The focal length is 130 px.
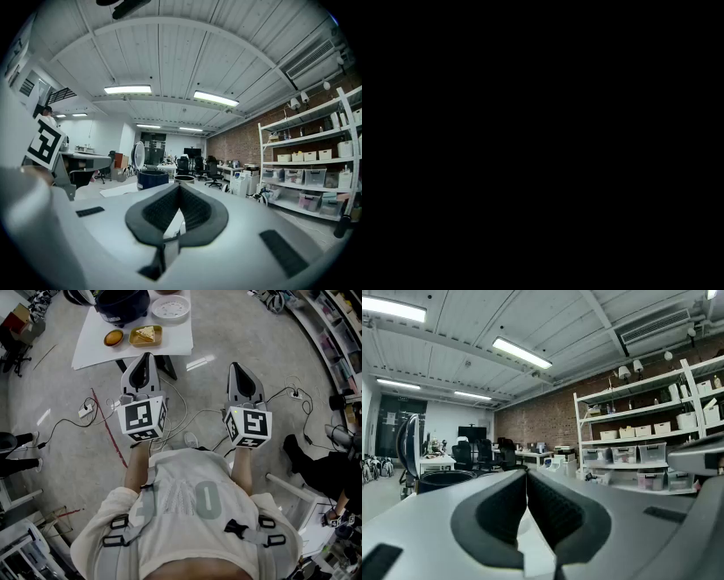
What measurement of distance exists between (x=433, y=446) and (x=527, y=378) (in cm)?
310.8

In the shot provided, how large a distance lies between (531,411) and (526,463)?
1755mm

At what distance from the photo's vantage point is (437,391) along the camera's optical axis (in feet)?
10.798

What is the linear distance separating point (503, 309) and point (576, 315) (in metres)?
1.104

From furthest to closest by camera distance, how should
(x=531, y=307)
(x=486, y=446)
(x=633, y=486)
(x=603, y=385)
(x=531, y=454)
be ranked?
1. (x=486, y=446)
2. (x=531, y=454)
3. (x=603, y=385)
4. (x=633, y=486)
5. (x=531, y=307)

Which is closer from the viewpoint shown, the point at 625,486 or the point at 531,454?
the point at 625,486

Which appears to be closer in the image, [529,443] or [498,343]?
[498,343]

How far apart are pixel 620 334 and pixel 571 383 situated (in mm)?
1718

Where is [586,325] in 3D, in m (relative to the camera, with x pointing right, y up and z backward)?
(0.784, 1.754, -1.683)

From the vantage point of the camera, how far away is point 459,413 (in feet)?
14.279

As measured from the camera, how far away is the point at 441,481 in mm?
559

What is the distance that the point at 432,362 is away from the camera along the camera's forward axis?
2.028m

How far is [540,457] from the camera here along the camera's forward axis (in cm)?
385.8

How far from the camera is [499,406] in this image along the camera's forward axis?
17.157ft

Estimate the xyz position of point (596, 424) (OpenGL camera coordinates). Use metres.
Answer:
(1.202, 0.208, -2.920)

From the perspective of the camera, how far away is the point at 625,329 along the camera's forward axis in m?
1.673

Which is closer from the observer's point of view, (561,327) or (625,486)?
(561,327)

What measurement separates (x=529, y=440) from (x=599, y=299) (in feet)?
13.241

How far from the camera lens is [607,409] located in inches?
92.20

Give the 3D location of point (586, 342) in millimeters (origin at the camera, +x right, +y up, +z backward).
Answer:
(826, 1575, -1913)

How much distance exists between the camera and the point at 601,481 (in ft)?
7.314

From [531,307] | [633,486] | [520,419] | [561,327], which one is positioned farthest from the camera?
[520,419]

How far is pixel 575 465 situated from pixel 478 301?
11.824 ft
